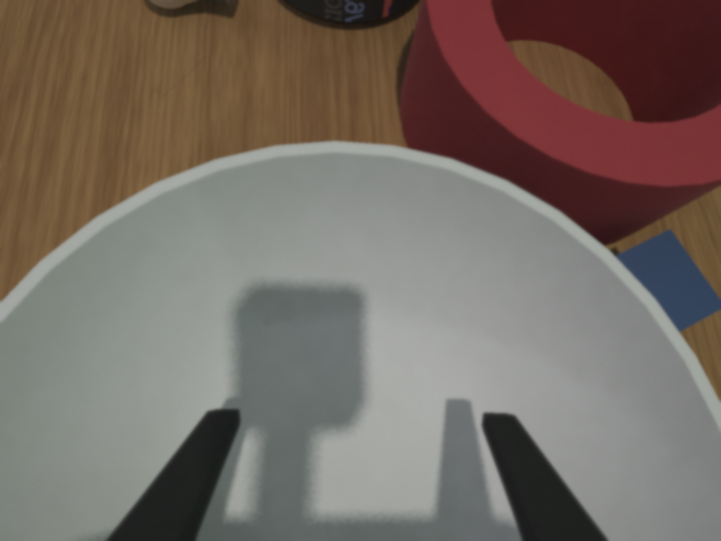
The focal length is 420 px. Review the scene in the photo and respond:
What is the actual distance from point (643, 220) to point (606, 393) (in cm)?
5.6

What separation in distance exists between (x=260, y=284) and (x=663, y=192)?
0.11 m

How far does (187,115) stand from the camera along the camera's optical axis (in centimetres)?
15.6

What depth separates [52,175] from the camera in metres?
0.14

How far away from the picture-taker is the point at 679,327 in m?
0.12

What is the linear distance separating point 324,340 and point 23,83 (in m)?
0.15

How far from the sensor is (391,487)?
0.393 feet

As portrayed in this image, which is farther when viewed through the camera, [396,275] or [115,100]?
[115,100]

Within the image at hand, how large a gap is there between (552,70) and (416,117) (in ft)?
0.24

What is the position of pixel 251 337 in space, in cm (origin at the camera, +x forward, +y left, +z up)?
(12.5, 3.2, -2.0)

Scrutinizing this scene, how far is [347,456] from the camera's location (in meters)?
0.12

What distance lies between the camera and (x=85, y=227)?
0.09 m

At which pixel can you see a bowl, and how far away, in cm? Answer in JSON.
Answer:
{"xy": [346, 359], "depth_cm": 12.9}

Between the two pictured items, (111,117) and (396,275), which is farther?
(111,117)

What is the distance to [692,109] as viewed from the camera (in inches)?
5.34

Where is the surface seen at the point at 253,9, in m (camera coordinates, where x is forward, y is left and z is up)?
(0.172, 0.044, 0.107)

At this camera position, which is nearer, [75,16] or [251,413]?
[251,413]

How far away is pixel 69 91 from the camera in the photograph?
155mm
